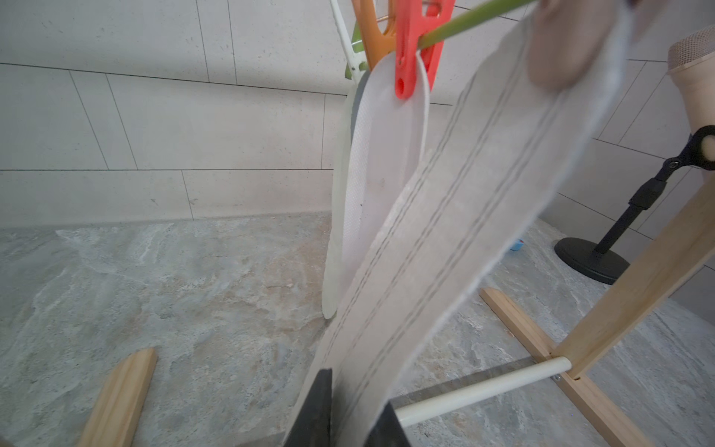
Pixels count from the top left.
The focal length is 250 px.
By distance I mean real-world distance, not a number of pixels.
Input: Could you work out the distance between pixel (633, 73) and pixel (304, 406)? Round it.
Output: 31 in.
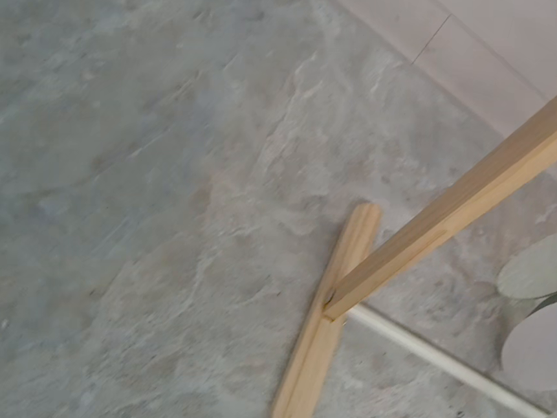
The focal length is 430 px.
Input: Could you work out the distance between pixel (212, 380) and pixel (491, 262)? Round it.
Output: 13 in.
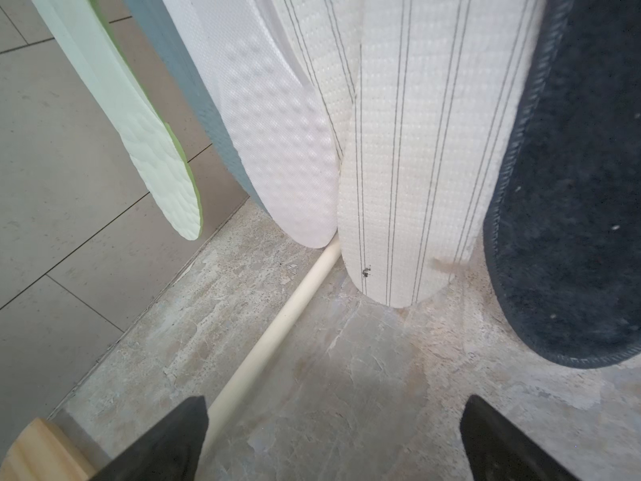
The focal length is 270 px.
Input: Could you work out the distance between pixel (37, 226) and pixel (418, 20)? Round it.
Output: 11 in.
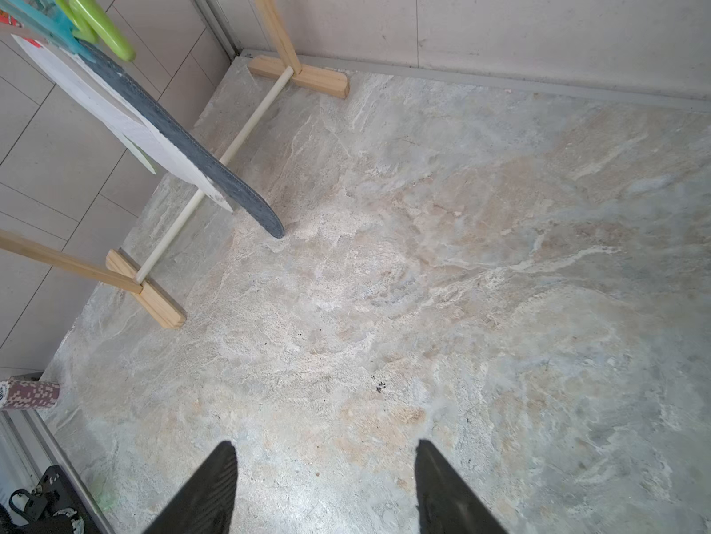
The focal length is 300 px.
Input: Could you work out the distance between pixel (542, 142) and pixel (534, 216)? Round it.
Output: 4 in.
